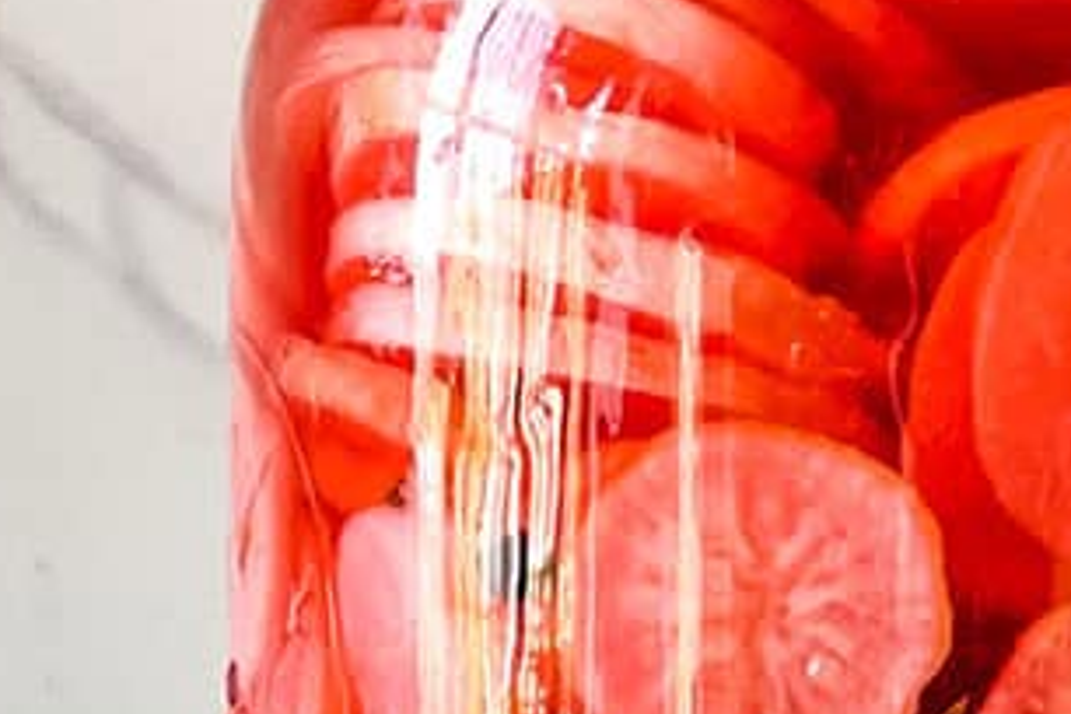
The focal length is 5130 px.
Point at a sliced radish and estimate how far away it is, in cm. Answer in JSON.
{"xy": [607, 274], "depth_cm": 41.9}
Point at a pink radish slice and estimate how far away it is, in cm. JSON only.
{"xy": [586, 358], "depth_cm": 42.1}
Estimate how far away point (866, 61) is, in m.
0.418
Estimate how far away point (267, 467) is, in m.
0.450
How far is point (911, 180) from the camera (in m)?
0.417
